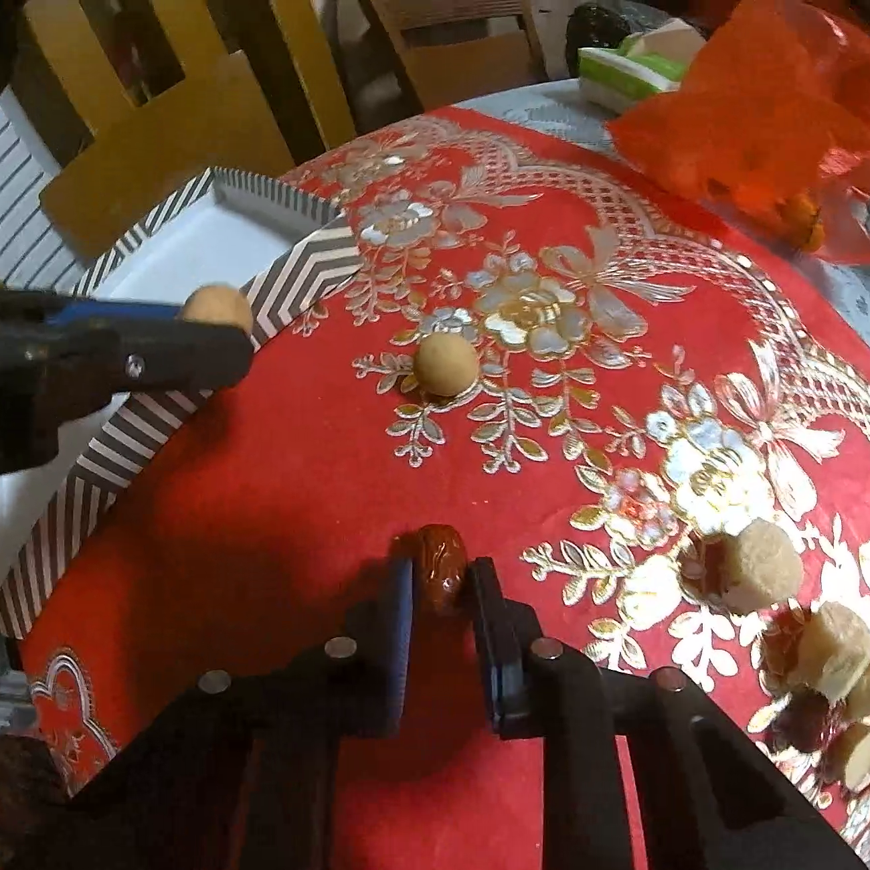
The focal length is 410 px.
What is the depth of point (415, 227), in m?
0.209
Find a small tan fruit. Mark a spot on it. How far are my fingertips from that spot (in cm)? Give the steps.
Where the fingertips would meet: at (438, 574), depth ≈ 12.9 cm
Small tan fruit: at (444, 363), depth ≈ 14.4 cm
Forward = object depth − fingertip depth = 14.4 − 12.9 = 1.5 cm
Right of the fingertips ≈ 0.2 cm
Down from the fingertips ≈ -7.2 cm
Distance = √(forward² + right² + down²) = √(1.5² + 0.2² + (-7.2)²) = 7.4 cm
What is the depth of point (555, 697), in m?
0.065
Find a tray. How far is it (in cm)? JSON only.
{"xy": [247, 231], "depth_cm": 24.1}
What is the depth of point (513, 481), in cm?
14.2
